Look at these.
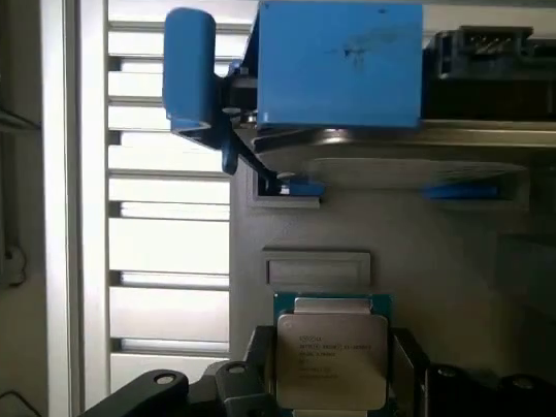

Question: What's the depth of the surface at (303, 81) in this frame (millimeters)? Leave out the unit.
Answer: 64

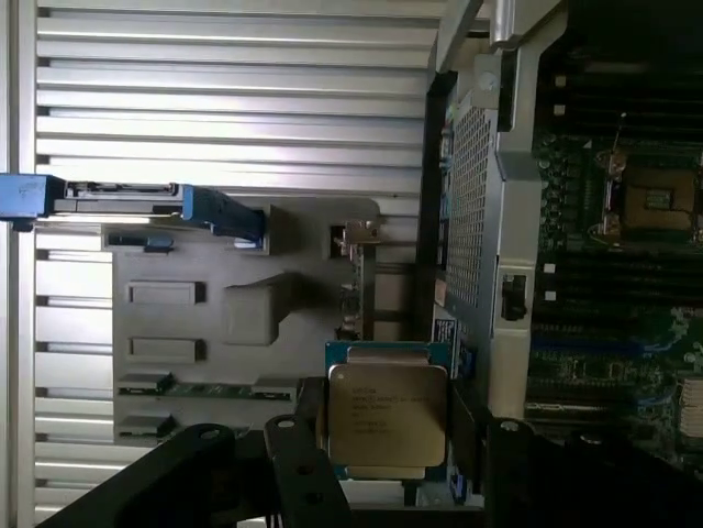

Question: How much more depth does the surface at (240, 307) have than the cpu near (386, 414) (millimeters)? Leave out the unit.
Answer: 78

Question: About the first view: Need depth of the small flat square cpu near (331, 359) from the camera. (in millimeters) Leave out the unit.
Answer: 135

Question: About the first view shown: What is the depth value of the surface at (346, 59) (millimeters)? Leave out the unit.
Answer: 64

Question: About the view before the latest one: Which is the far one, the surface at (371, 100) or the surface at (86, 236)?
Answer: surface at (86, 236)

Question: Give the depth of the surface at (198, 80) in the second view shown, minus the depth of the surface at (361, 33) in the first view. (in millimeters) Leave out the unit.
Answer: 290

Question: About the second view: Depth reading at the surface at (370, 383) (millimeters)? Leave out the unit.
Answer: 136

